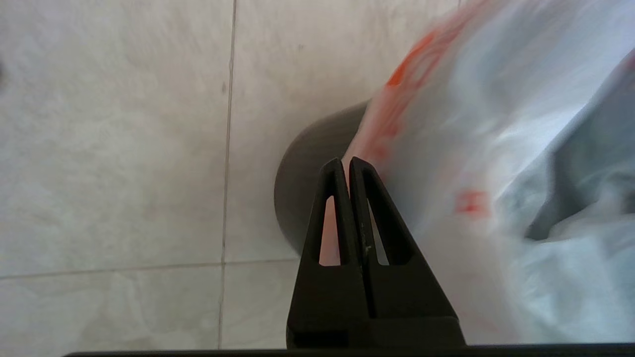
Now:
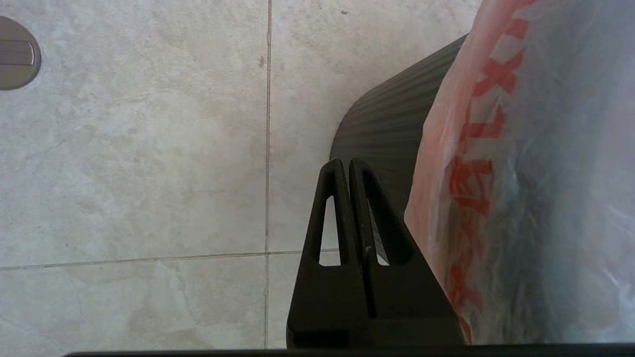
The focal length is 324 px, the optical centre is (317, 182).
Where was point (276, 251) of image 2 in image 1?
[231, 261]
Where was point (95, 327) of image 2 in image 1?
[46, 338]
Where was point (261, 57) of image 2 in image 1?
[223, 83]
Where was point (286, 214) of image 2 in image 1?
[243, 227]
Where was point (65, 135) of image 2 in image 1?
[24, 149]
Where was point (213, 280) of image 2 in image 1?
[170, 290]
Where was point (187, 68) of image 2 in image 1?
[152, 90]
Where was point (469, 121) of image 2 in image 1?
moved
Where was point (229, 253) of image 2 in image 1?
[187, 263]
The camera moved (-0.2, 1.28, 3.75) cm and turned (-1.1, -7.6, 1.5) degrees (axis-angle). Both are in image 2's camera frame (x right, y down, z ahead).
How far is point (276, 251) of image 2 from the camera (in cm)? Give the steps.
In image 1: (231, 261)
Lens distortion: small
Without the rotation = (231, 261) rotated by (1.1, 7.6, -1.5) degrees = (278, 254)
Shift in y = 254 - 251 = 3 px, too small to triangulate
Depth: about 34.3 cm
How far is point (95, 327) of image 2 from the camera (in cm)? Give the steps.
In image 1: (46, 338)
Lens distortion: small
Without the rotation = (46, 338) rotated by (1.1, 7.6, -1.5) degrees = (117, 322)
Shift in x = 117 - 95 = 22 px
Pixels from centre = 117 - 317 = -200 px
Depth = (focal length * move right - pixels from centre * move ahead) / shift = (324 * (-0.2) - (-200) * 3.75) / 22 = (-64.8 - (-750)) / 22 = 685.2 / 22 = 31.1 cm
